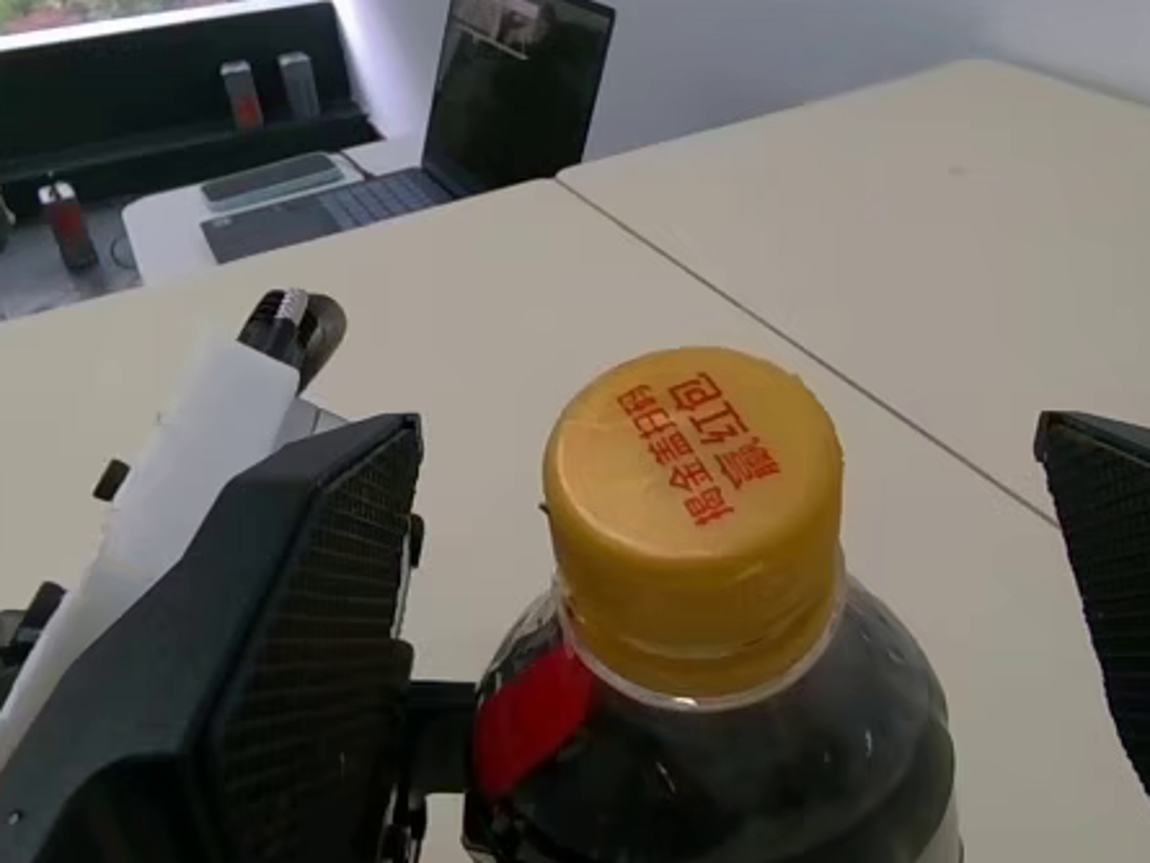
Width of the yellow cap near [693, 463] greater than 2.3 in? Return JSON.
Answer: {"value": false}
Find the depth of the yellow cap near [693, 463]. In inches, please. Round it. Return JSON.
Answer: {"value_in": 4}
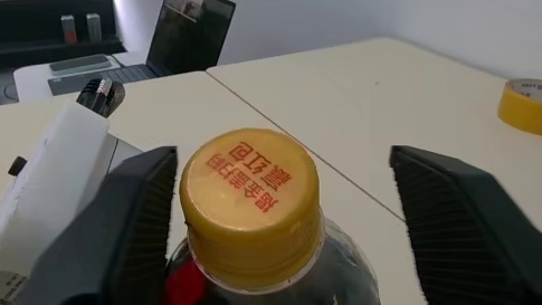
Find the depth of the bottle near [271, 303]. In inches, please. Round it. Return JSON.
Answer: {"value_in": 3}
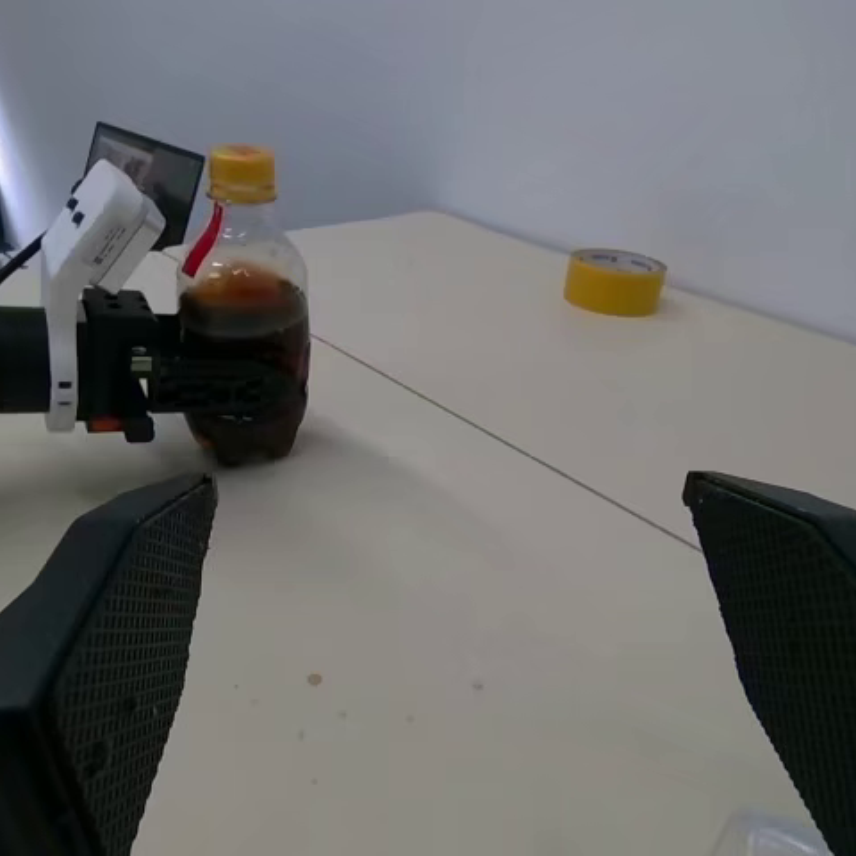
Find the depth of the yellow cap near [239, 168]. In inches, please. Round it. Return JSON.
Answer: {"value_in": 13}
